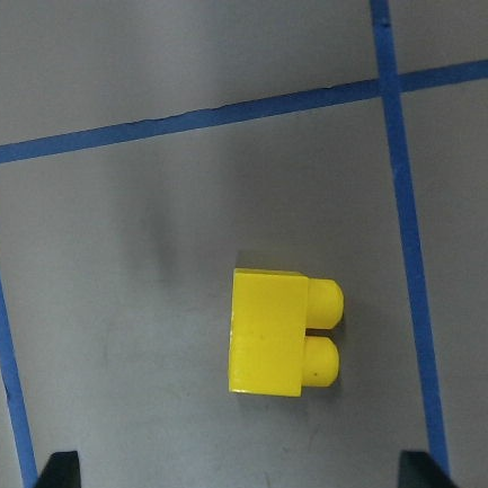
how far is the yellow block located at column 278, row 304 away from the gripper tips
11.6 centimetres
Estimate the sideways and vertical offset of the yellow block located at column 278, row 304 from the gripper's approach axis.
right: 2.6 centimetres and up: 2.9 centimetres
